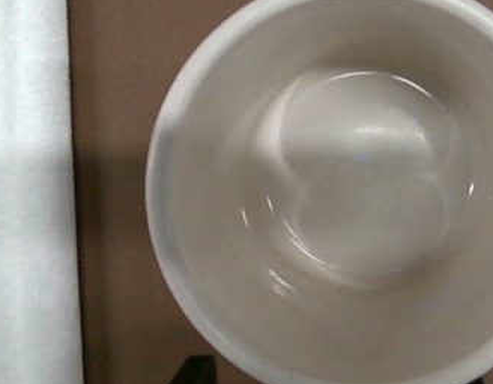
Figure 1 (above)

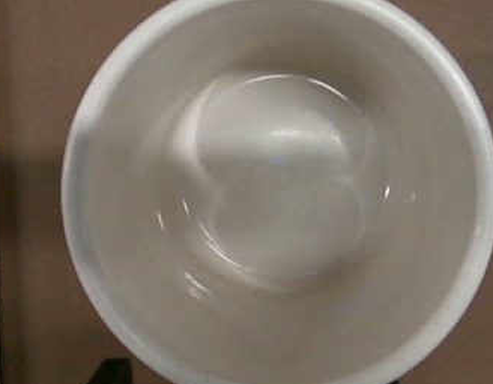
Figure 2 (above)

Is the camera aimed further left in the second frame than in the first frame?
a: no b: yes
a: no
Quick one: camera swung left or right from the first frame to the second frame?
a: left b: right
b: right
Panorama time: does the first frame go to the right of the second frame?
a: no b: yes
a: no
